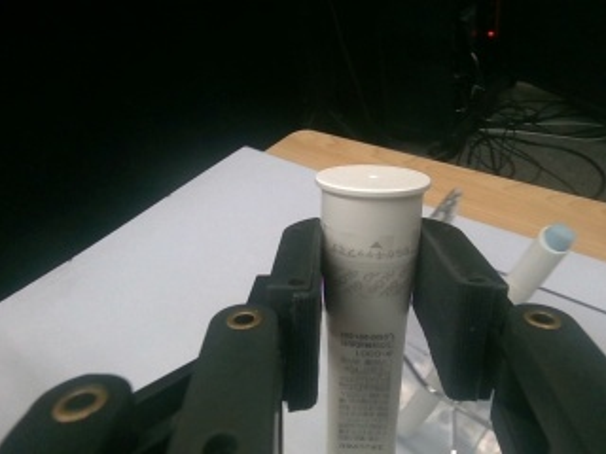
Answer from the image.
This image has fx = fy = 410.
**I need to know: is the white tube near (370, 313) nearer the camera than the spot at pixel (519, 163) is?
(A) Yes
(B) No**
(A)

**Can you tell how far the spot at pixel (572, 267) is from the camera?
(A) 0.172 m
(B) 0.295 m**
(B)

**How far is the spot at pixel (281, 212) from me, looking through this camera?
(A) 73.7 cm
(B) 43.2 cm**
(B)

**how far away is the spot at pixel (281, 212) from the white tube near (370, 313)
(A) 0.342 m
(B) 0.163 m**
(A)

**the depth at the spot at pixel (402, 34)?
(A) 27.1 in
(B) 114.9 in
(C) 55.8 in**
(C)

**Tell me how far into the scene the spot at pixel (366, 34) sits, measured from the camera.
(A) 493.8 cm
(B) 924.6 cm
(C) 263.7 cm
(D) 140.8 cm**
(D)

